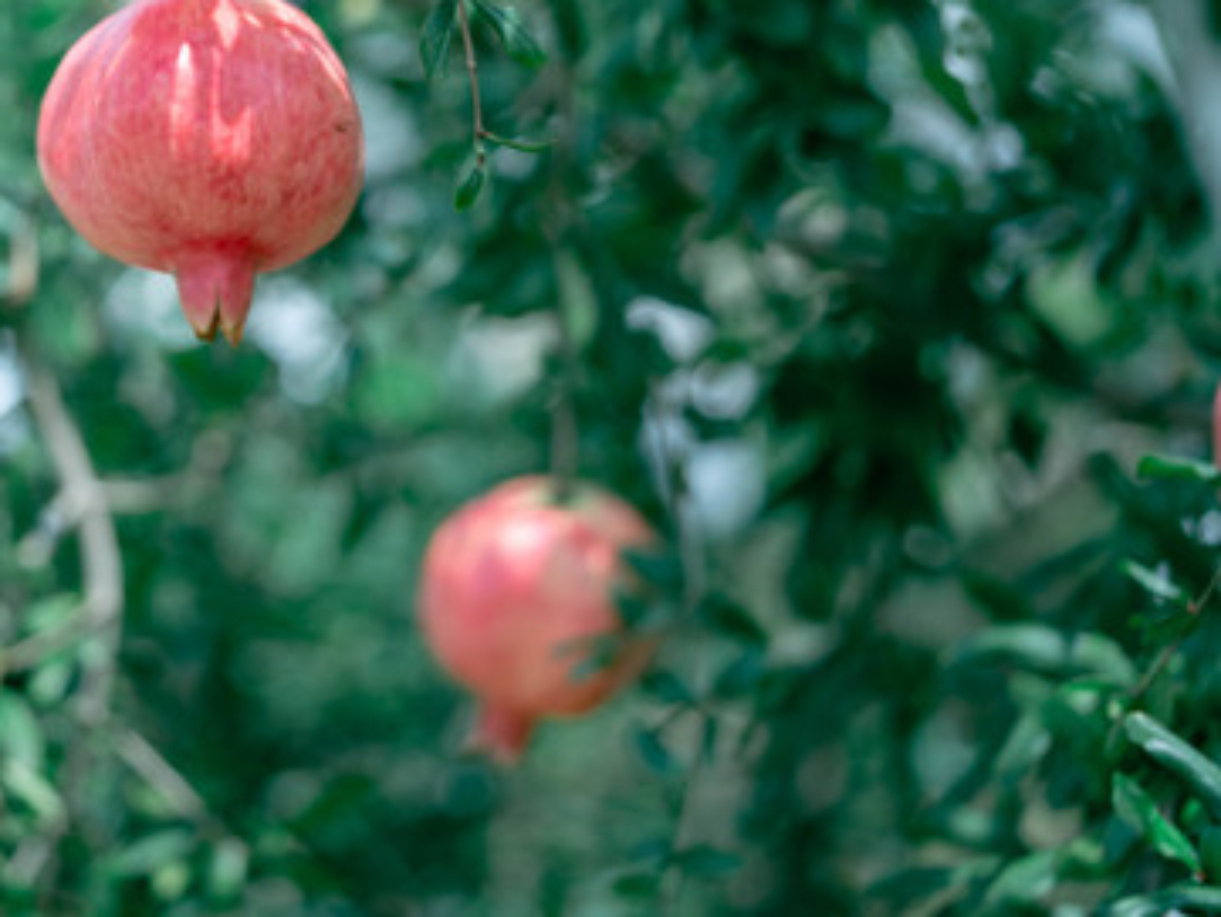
estimated width of the pomegranate at 204,143 (millimetres) = 76
longest extent of the green leaf at 1050,651 (millimetres) = 54
distance from the green leaf at 1050,651 to the thin twig at 566,340 (millimetres) = 205
the thin twig at 566,340 maximum length (millimetres) = 152
